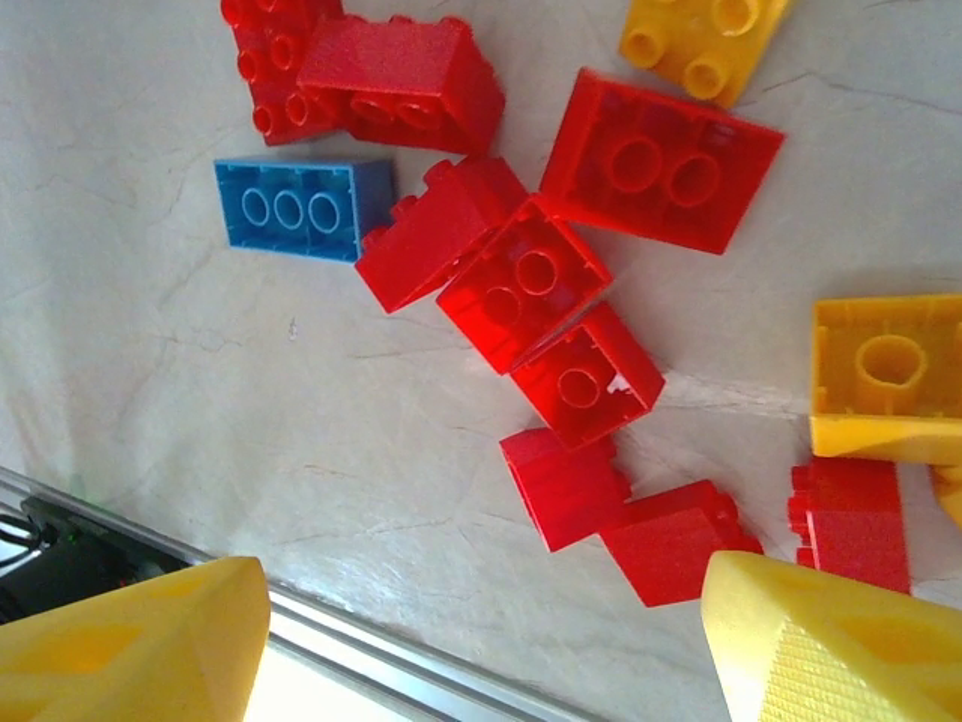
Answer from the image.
is the red lego at (647, 164) left of the jaws
Answer yes or no.
Answer: No
Looking at the gripper, is the yellow lego at (707, 45) off to its left or its right?
Answer: right
What's the approach-axis offset to the red lego at (647, 164) from the fingertips in mm? Digits only.
Answer: 79
How much do I need to move up or down, in my own frame, to center the gripper on the red lego at (647, 164) in mm?
Answer: up 53
How far forward along the tool axis does the yellow lego at (707, 45) sit relative to the gripper's fingertips in mm? Digits only.
Answer: 80
